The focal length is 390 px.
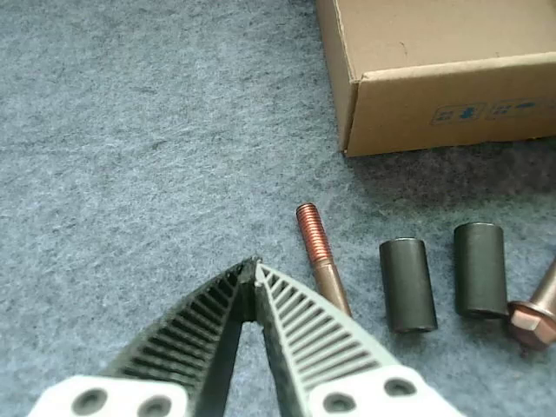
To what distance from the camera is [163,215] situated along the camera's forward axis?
18.3 cm

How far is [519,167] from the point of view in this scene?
17.6cm

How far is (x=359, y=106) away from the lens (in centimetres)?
14.6

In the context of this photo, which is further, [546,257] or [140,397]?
[546,257]

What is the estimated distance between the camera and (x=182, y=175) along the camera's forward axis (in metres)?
0.19

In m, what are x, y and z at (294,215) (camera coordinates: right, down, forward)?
(0.007, 0.003, 0.177)

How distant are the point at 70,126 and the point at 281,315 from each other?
0.17 metres

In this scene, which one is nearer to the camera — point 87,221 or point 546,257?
point 546,257

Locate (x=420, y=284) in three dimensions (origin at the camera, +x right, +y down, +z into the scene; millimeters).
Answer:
(53, 28, 146)

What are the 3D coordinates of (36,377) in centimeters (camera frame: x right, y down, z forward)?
(-9.9, 6.9, 16.0)

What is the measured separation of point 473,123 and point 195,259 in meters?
0.13

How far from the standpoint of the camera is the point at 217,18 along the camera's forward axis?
22.8 centimetres

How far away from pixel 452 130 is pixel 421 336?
0.09m

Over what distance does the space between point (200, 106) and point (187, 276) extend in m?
0.09

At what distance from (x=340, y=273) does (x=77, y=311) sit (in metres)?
0.11

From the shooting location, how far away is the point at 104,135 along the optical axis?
0.20 metres

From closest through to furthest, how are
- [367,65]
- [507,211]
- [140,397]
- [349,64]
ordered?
[140,397] → [349,64] → [507,211] → [367,65]

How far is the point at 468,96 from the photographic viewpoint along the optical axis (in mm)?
146

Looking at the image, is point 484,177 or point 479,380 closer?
point 479,380

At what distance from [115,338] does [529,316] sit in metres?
0.16

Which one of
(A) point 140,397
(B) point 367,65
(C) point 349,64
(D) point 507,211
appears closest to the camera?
(A) point 140,397

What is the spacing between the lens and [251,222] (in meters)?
0.18

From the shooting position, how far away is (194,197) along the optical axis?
0.18 m
